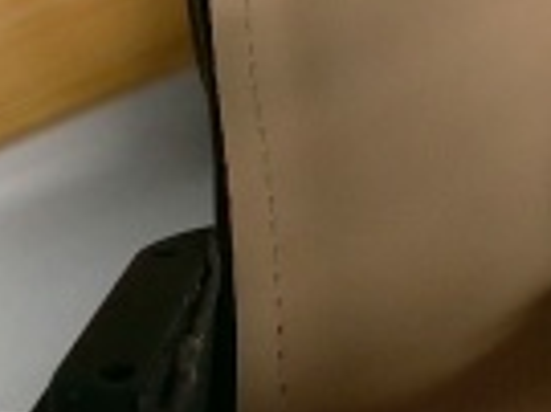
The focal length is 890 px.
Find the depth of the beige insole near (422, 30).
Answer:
90 mm.
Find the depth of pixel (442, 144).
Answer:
90 mm.
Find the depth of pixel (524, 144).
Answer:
89 mm.
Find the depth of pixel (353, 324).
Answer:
89 mm.
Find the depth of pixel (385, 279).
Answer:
89 mm.
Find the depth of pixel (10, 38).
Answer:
137 mm.
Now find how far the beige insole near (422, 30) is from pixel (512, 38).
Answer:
9 mm.
